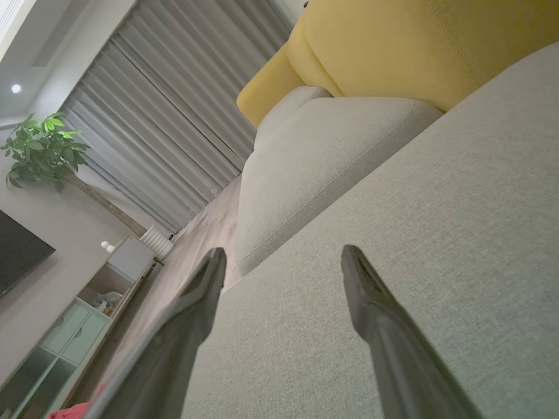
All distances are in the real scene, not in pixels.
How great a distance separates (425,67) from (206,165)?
342.9 centimetres

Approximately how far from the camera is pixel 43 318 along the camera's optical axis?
84.41 inches

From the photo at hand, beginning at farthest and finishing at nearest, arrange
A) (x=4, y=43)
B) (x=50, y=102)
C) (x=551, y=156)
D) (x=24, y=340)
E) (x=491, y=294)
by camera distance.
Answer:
(x=50, y=102)
(x=4, y=43)
(x=24, y=340)
(x=551, y=156)
(x=491, y=294)

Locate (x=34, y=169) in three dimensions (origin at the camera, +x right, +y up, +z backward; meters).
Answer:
(-2.445, 0.405, -2.835)

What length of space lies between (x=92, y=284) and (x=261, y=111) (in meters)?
2.250

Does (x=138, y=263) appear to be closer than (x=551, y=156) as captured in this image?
No

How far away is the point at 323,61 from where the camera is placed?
4.604ft

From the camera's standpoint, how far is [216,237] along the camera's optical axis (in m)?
2.336

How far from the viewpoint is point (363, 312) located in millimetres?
77

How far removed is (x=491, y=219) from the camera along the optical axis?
208mm

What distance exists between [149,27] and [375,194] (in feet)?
12.260

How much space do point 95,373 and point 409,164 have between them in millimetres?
2663

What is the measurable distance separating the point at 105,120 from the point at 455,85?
392.4 centimetres

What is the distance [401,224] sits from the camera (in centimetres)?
27.1

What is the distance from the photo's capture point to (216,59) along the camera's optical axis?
10.859 ft

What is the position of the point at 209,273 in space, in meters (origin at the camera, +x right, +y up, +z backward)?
(-0.023, -0.021, -0.091)

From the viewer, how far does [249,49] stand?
10.778ft

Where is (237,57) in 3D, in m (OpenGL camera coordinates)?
(-0.469, 1.680, -3.312)

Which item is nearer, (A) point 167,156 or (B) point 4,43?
(B) point 4,43

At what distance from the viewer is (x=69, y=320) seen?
1.954 metres

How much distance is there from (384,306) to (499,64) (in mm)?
576

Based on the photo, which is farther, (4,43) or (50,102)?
(50,102)

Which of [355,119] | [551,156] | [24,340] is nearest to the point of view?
[551,156]
